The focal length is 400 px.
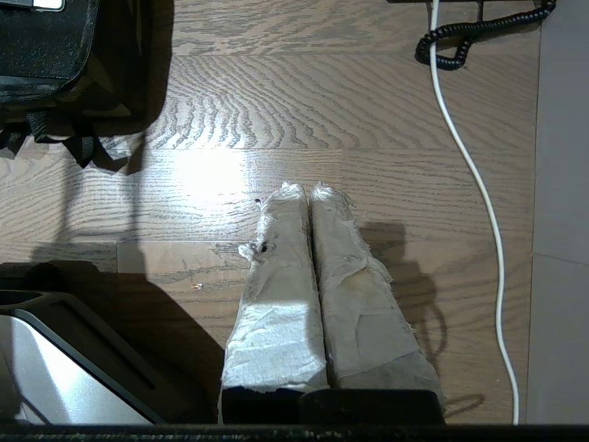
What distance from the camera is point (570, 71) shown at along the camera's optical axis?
0.516 meters

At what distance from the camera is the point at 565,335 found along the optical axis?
0.532 metres

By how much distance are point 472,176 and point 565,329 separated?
0.230 m

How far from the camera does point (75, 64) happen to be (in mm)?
390

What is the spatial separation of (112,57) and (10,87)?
0.107 metres

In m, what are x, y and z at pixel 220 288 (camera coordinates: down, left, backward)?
(0.099, 0.110, -0.586)

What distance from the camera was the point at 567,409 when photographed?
528mm

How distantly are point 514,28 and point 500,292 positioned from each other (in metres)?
0.373

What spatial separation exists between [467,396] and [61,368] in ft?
1.817

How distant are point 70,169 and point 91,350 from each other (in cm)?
32.1

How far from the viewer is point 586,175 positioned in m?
0.490

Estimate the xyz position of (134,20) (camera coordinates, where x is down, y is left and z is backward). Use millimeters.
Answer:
(-246, 197, -480)

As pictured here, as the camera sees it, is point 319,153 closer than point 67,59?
No

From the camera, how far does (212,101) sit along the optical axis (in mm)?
569

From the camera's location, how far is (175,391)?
0.417 meters

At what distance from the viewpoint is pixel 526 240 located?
594mm

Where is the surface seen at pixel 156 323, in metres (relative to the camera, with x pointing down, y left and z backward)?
(0.152, 0.205, -0.584)

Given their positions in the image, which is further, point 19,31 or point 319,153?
point 319,153

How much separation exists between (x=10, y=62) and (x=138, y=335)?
15.30 inches

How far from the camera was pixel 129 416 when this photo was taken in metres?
0.335

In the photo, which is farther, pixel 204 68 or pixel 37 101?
pixel 204 68
